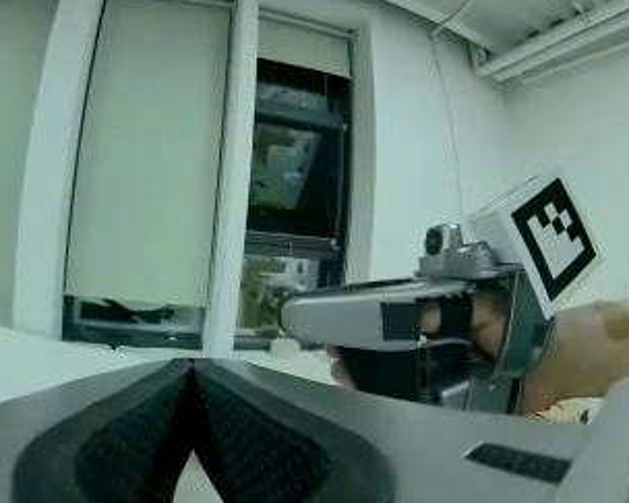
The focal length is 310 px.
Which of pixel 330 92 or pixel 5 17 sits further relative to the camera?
pixel 330 92

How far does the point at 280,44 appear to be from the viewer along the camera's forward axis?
1.732m

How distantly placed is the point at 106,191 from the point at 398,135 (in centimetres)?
172.9

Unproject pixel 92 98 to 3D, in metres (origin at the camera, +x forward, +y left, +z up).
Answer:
(1.214, 1.110, 0.811)

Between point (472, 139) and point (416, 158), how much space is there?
624 millimetres

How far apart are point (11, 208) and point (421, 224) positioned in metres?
2.362

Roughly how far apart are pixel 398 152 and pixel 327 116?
487 mm

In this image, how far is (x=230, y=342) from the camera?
154.0cm

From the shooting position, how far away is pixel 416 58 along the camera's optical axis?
2.014m

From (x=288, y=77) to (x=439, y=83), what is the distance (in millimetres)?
1078

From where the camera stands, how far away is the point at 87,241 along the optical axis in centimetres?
128.8

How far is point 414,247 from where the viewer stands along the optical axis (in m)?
2.032

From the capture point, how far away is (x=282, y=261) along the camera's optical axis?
2.070m

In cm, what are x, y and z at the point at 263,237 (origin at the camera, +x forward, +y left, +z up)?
(184.7, 29.0, 8.3)

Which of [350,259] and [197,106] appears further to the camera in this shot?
[350,259]

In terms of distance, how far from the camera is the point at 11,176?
1.035 metres

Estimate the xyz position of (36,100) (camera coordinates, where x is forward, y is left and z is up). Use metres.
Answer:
(1.053, 1.387, 0.790)

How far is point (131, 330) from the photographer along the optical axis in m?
1.577

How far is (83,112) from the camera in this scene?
120.1 centimetres

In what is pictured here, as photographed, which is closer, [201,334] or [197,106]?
[197,106]

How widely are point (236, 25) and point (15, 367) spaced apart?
208.8 cm
